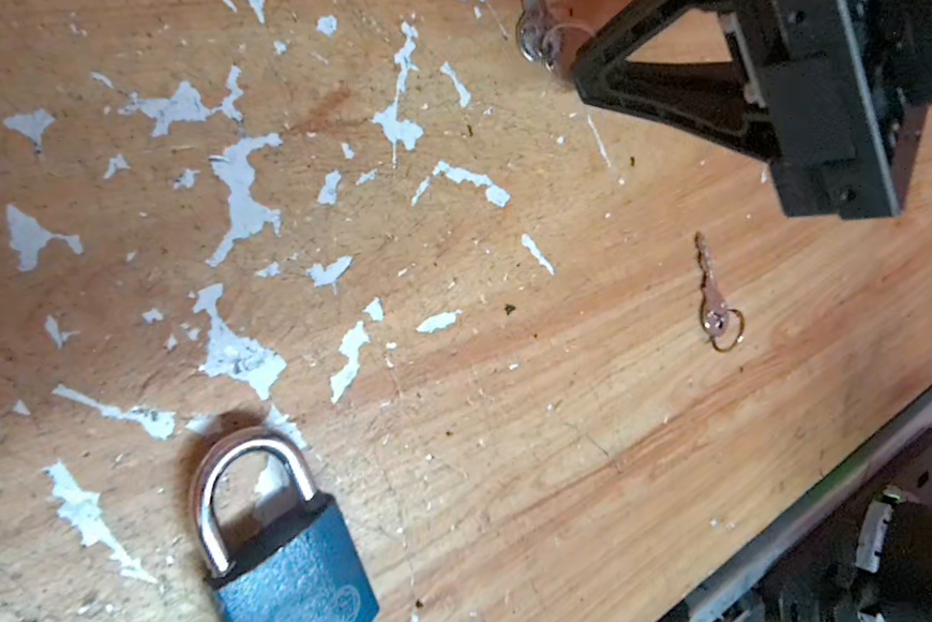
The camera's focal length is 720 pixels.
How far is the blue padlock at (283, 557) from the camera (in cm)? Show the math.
Real span ≈ 3.6 cm
Edge pixels: (213, 586), (348, 532)
Span in pixels = √((348 − 213)² + (586 − 532)²) = 145 px
Distance from the camera = focal length × real span / span in pixels = 720 × 3.6 / 145 = 17.9 cm
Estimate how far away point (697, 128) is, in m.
0.23
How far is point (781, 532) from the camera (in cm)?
34.4
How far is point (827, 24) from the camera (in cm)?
15.3
